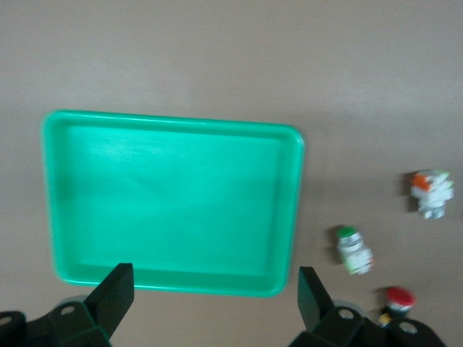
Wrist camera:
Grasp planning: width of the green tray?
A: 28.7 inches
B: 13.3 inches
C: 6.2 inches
B
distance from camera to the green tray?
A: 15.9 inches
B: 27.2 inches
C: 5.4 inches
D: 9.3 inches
A
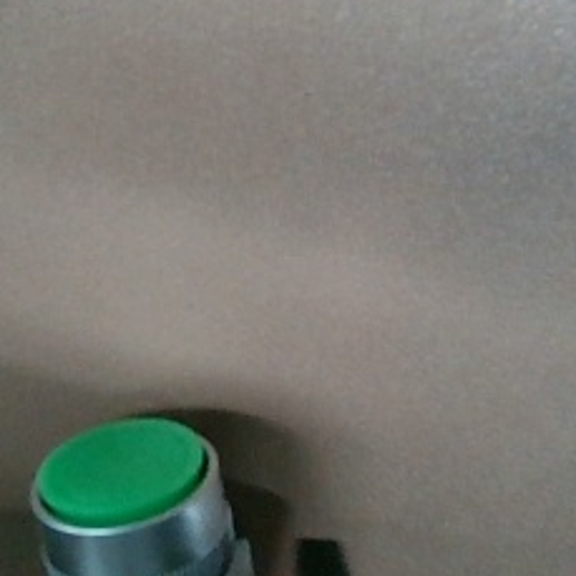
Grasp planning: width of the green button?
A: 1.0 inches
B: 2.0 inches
A
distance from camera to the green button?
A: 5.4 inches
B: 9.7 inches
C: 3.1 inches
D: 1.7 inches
A
